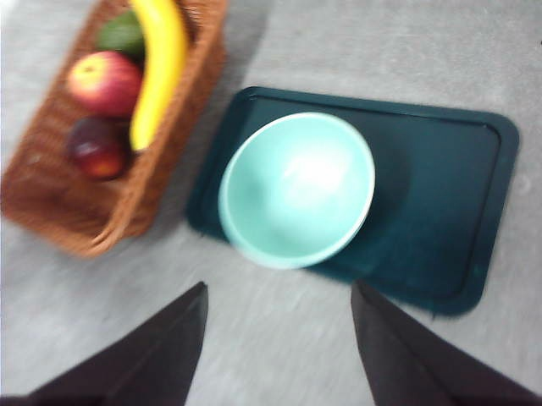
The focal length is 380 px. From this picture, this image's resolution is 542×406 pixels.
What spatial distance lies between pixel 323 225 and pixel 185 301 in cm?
22.7

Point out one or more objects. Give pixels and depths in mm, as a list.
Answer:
- dark tray [439,194]: 299 mm
- green fruit [123,34]: 408 mm
- wicker basket [51,203]: 432 mm
- yellow banana [157,67]: 379 mm
- red-orange fruit [105,83]: 389 mm
- plum [98,149]: 378 mm

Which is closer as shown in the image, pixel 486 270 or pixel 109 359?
pixel 109 359

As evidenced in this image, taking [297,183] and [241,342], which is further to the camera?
[297,183]

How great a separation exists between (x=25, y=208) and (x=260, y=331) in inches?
10.99

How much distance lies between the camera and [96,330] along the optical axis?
1.241 feet

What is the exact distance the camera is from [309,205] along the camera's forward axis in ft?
1.10

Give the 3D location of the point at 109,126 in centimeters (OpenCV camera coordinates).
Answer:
(-17.5, -7.9, 39.9)

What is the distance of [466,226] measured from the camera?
0.29 metres

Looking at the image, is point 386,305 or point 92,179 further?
point 92,179

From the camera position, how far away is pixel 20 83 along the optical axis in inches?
22.19

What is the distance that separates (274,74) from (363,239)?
201 mm

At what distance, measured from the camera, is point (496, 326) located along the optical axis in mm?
262

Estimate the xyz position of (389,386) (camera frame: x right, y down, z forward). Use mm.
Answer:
(26, 44, 91)

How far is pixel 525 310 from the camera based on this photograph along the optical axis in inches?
10.18

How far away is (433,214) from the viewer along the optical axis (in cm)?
29.7

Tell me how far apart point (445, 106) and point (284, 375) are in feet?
0.84

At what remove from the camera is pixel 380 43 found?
365 millimetres
